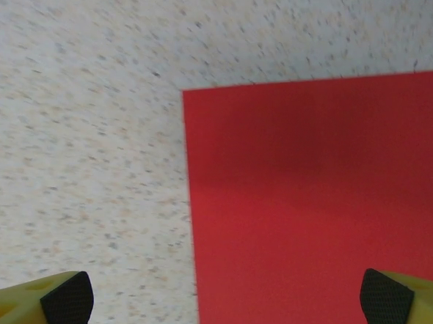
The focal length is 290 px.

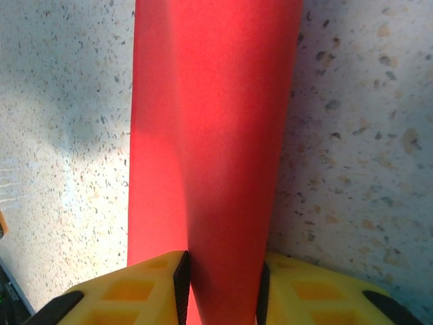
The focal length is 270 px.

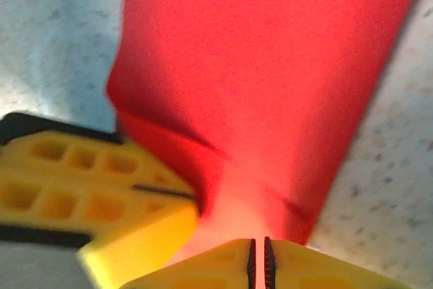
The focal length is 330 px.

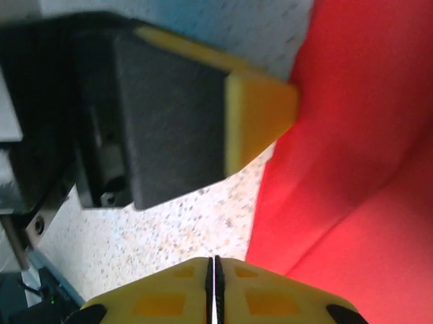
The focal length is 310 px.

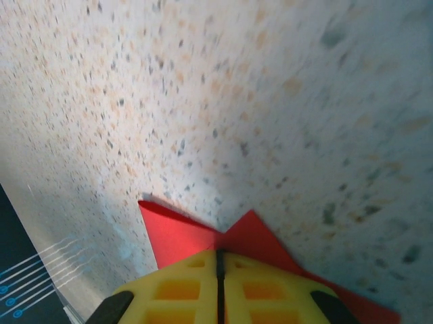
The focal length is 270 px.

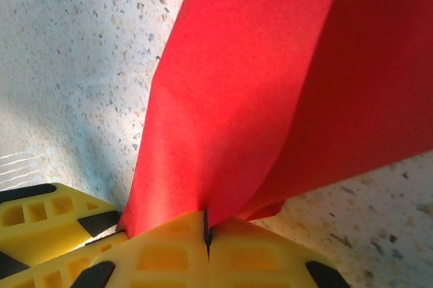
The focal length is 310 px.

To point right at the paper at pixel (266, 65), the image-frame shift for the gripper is up.
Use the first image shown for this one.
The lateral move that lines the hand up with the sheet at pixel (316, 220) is 58 mm right.
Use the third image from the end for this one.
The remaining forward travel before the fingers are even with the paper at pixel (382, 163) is 23 mm.
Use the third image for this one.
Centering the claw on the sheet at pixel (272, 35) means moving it 3 mm right and 56 mm up.
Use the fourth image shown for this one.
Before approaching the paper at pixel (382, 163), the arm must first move 56 mm right and 25 mm up.
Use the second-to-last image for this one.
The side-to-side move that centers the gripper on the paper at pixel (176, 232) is 18 mm left.
